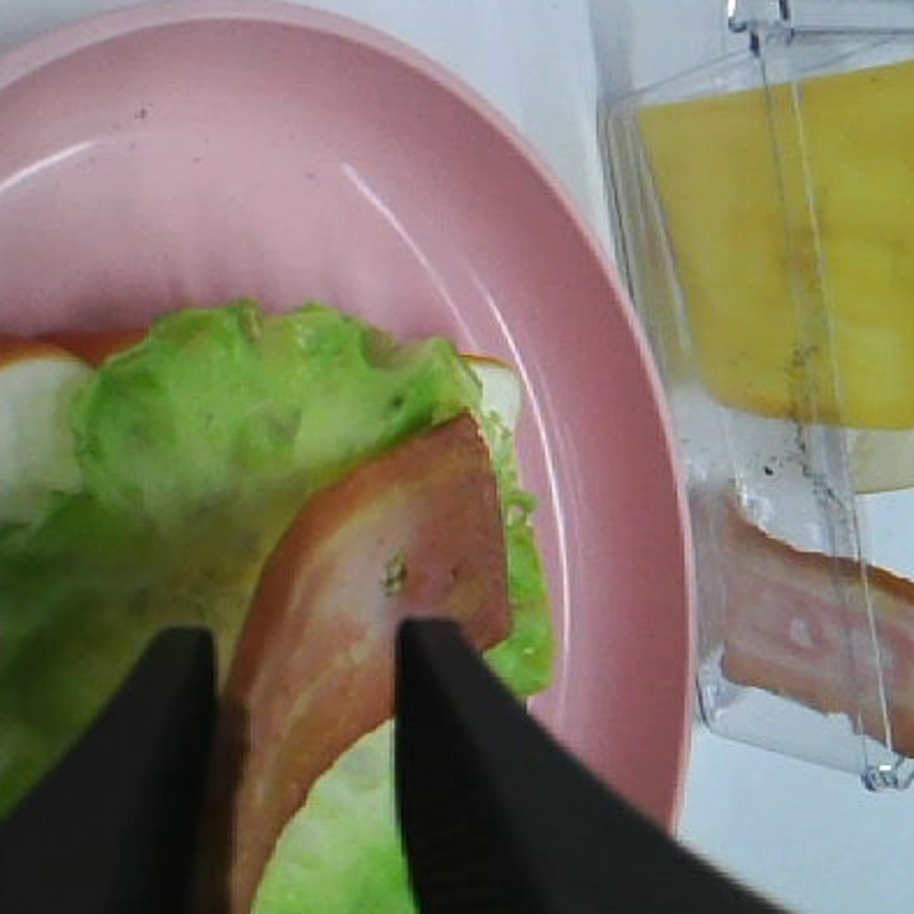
In this camera frame, the fingers aim at the pink plate at pixel (205, 151) once they move up.
Moving straight along its axis, the tool tip reaches the level of the pink plate at pixel (205, 151) after 3.7in.
Measured against the claw, the pink plate at pixel (205, 151) lies left.
